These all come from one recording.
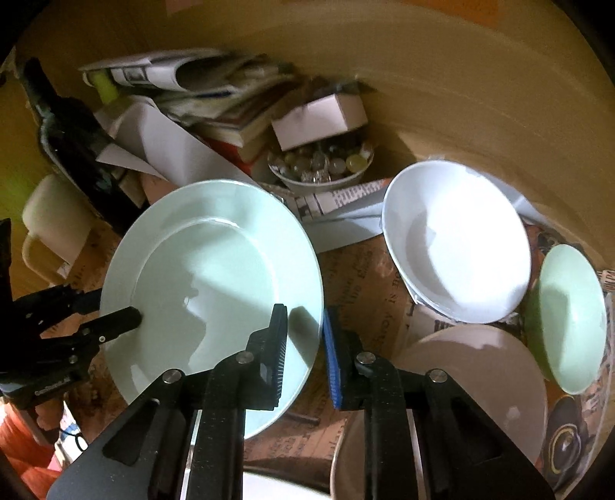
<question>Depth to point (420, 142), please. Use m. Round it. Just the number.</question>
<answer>0.21</answer>
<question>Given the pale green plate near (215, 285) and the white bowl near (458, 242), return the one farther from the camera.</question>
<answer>white bowl</answer>
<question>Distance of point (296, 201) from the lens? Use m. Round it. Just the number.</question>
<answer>0.22</answer>
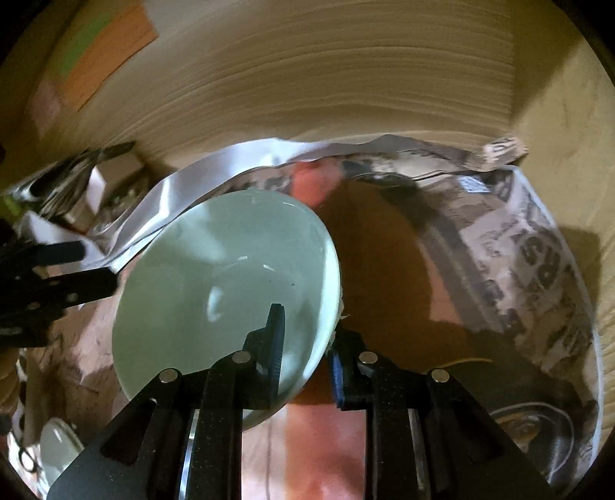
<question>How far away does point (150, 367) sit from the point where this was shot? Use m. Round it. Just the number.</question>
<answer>0.10</answer>
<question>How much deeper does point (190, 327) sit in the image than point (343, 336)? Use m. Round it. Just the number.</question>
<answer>0.05</answer>
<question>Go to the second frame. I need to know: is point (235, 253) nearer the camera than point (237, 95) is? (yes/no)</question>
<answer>Yes.</answer>
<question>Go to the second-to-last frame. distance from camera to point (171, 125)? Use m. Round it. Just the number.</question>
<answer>0.17</answer>
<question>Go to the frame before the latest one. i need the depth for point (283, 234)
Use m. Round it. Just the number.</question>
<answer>0.15</answer>
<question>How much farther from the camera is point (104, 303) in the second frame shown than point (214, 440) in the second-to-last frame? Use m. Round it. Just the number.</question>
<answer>0.17</answer>
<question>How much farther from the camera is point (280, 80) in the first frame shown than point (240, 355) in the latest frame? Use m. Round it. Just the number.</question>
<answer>0.11</answer>
